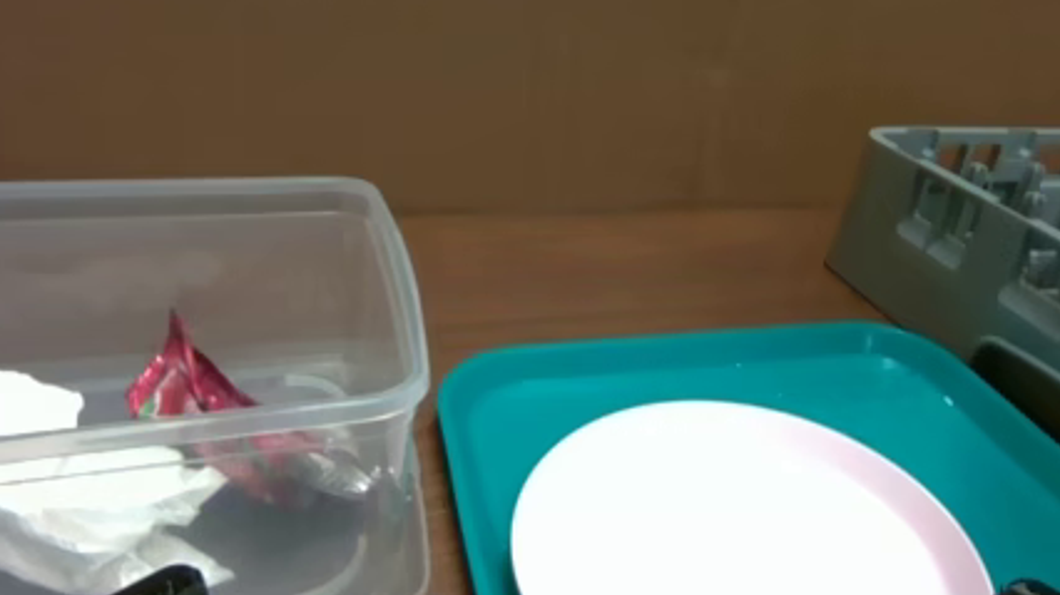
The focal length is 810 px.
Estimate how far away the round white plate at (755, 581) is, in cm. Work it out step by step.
Actual size ≈ 18.1 cm
Opposite edges: (518, 585), (989, 585)
Size in pixels = 989 − 518 = 471 px
Distance from the camera = focal length × actual size / size in pixels = 810 × 18.1 / 471 = 31.1 cm
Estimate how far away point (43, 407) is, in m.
0.314
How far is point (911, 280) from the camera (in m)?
0.532
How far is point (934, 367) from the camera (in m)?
0.477
